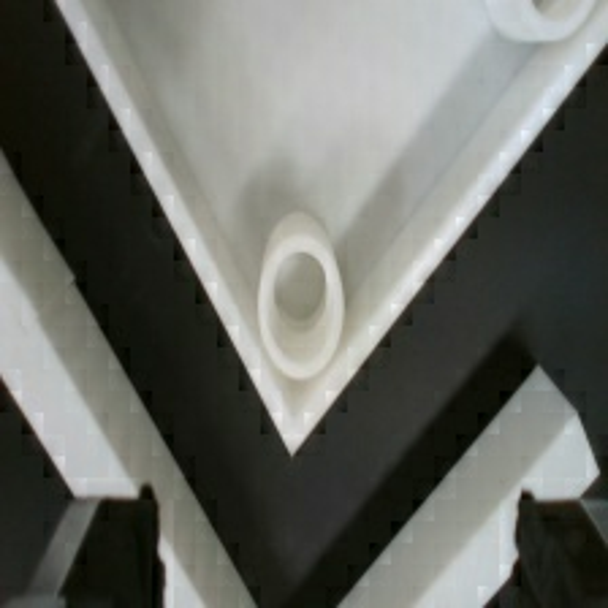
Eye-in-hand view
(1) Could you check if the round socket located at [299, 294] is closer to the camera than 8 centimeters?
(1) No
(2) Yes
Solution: (1)
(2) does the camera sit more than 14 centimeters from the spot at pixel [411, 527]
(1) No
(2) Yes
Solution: (2)
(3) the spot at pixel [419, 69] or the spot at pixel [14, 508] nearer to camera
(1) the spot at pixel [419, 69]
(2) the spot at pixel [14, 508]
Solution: (1)
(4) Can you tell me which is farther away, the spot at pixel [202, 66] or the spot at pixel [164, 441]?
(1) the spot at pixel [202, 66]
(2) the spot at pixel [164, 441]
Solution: (2)
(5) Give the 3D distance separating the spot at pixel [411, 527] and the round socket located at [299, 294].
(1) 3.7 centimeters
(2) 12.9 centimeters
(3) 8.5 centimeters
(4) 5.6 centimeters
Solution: (3)
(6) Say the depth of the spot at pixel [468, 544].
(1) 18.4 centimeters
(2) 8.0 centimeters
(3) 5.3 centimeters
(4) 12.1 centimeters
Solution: (1)
